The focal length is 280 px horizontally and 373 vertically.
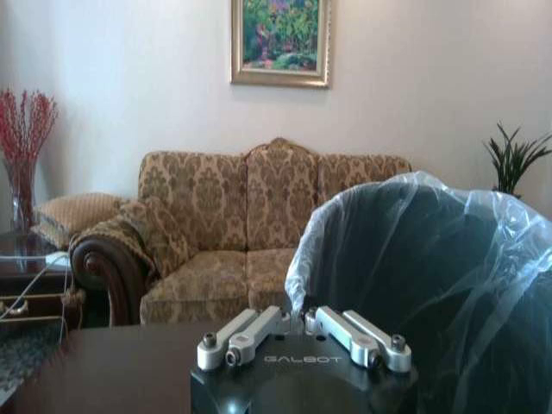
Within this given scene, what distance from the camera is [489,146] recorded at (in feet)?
8.37

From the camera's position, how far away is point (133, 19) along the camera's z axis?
207.9 cm

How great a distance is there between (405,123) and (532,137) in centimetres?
129.1

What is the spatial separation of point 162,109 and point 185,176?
52.6cm

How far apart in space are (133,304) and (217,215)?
710mm

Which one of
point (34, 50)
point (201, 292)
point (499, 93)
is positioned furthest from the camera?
point (499, 93)

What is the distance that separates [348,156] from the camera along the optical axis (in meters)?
2.14

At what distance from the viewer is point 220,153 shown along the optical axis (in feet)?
7.45

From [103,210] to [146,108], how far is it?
70.0cm

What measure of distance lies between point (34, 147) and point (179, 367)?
6.394 ft

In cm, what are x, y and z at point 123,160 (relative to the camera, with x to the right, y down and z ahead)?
(-119.6, -27.4, 216.7)

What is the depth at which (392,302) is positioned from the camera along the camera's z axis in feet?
0.94

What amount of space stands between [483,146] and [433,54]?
0.80 meters

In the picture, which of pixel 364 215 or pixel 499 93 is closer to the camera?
pixel 364 215

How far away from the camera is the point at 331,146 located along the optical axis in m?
2.37

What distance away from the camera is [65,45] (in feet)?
6.69

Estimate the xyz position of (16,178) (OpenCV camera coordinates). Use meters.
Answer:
(-1.770, -0.146, 1.897)

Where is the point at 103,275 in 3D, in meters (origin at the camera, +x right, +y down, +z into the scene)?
(-0.851, 0.247, 1.362)

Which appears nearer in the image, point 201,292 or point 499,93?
point 201,292

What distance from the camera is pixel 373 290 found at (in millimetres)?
285

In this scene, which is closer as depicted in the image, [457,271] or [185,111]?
[457,271]

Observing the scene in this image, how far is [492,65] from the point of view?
247.8 cm

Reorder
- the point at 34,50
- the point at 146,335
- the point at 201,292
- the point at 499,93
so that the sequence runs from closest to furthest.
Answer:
the point at 146,335, the point at 201,292, the point at 34,50, the point at 499,93
